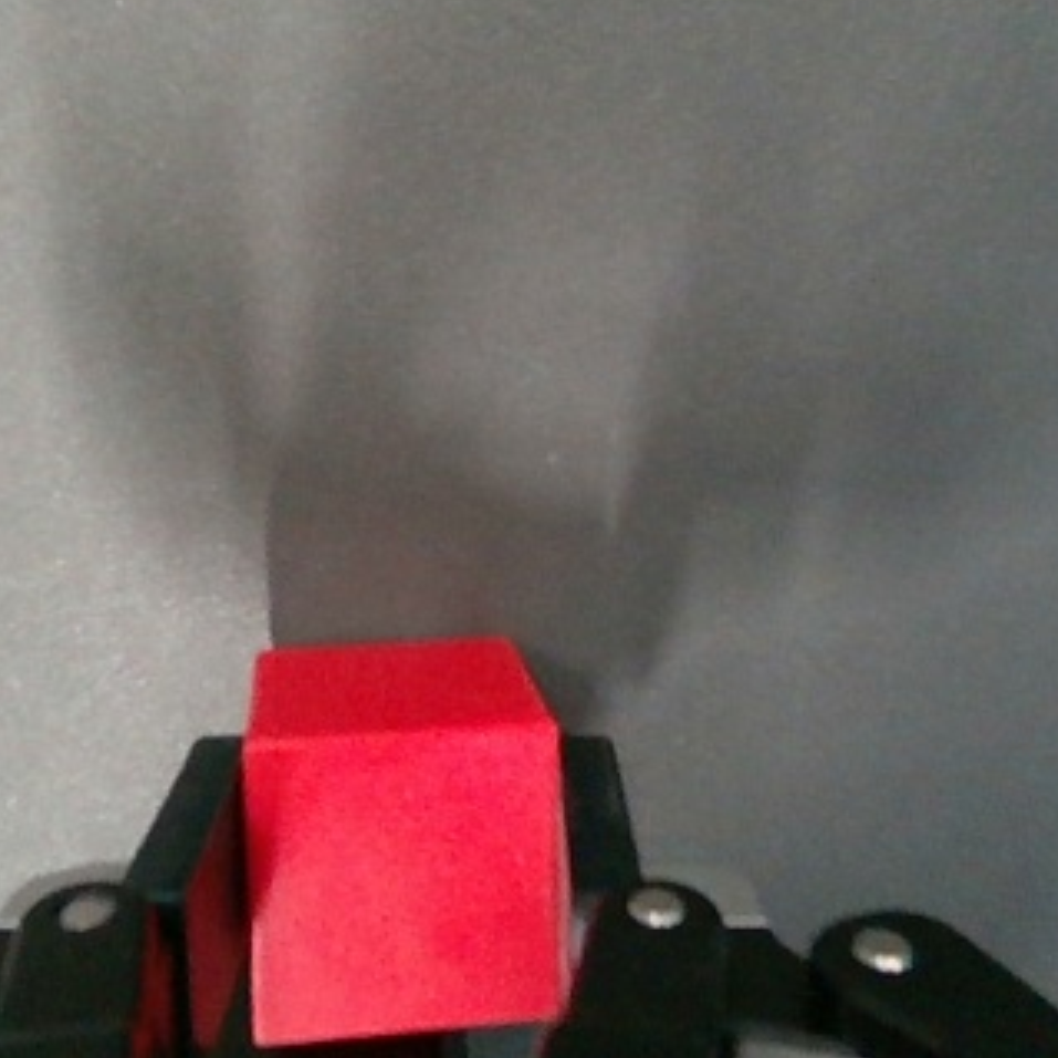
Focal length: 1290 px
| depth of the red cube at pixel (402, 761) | 5.4in |
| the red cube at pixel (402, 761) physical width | 1.3in |
